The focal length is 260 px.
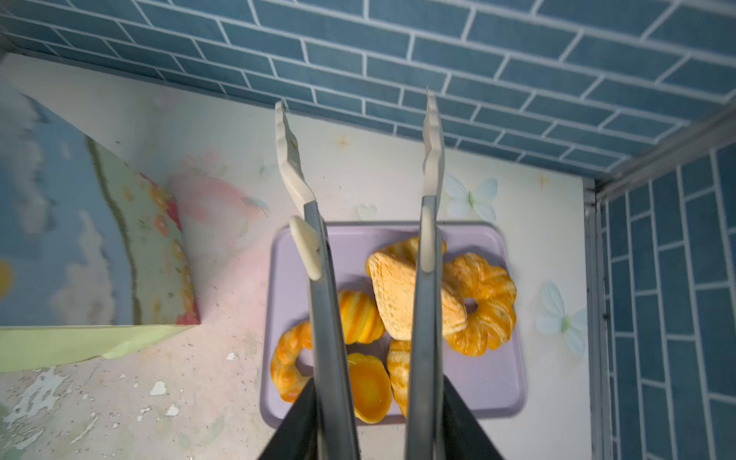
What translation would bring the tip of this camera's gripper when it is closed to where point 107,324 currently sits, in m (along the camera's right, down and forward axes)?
(-0.248, 0.021, 0.146)

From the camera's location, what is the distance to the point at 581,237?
1.514ft

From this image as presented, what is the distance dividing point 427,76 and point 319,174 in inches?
8.95

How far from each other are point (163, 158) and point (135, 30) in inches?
7.43

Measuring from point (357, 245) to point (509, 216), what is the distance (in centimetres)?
27.4

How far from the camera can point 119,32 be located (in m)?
0.431

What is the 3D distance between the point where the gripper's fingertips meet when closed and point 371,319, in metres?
0.262

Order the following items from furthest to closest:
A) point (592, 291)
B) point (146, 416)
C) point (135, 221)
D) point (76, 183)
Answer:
point (592, 291)
point (146, 416)
point (135, 221)
point (76, 183)

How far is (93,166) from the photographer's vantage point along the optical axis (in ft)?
0.921

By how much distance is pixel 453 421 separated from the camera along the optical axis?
0.232 feet

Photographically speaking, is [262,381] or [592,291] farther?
[592,291]

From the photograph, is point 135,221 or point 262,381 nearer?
point 135,221

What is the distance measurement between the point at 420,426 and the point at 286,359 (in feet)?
1.106

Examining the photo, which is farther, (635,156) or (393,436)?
(635,156)

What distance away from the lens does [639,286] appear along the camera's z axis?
0.429m

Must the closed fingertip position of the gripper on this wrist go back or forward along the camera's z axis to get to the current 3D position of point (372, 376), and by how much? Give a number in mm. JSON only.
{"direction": "forward", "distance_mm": 246}

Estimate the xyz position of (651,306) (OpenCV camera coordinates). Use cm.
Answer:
(43.5, 9.4, 40.6)

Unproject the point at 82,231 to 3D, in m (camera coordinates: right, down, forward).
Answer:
(-0.275, -0.009, 0.244)

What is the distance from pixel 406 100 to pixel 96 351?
52.6 cm

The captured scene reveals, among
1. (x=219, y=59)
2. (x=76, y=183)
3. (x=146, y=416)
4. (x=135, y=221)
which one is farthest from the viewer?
(x=219, y=59)

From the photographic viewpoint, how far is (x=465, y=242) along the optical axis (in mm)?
445

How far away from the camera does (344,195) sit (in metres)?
0.455

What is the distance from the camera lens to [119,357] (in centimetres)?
36.3

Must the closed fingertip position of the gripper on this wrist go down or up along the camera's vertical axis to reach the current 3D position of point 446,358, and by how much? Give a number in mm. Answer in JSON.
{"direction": "down", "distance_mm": 116}

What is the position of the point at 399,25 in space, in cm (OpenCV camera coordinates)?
(3.2, -25.6, 32.8)

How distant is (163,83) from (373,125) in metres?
0.412

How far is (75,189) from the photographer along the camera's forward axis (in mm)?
250
